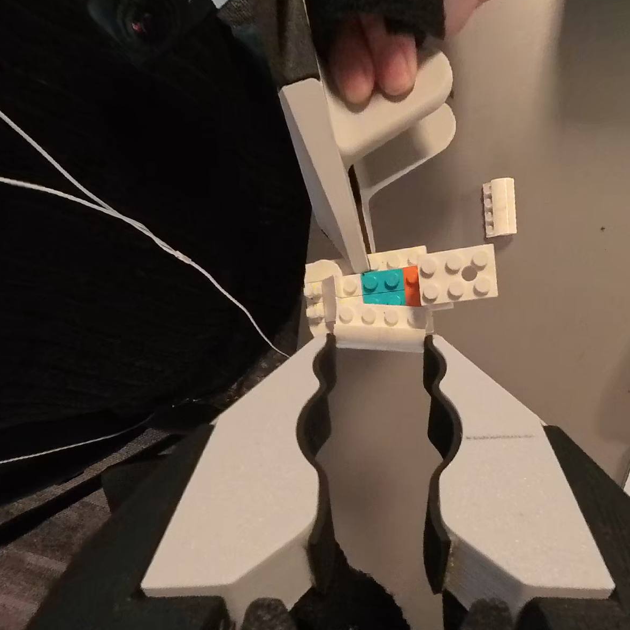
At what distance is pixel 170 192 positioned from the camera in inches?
12.73

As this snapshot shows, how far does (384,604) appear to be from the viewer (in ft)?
1.03

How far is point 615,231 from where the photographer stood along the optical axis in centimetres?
24.7

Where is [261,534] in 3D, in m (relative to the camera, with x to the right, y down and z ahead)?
(-0.008, 0.037, 0.069)

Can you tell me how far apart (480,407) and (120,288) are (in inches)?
10.49

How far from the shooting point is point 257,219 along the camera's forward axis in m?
0.38

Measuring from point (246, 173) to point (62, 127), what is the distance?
5.12 inches

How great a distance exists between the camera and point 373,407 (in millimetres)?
305

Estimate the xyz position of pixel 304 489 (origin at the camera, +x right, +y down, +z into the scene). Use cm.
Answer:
(-0.1, 3.3, 7.7)

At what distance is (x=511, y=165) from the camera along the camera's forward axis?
266 millimetres

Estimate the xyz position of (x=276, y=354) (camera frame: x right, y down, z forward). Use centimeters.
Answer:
(-3.7, 4.8, 48.4)

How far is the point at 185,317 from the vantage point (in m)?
0.36

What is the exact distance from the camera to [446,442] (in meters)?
0.10

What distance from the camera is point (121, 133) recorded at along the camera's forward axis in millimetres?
291
